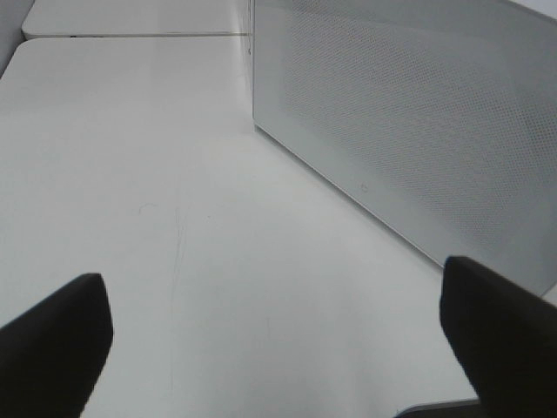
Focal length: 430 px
Is the gap between the fingertips and the faint scratch at pixel 177,252 smaller than 0.2 meters? (yes/no) No.
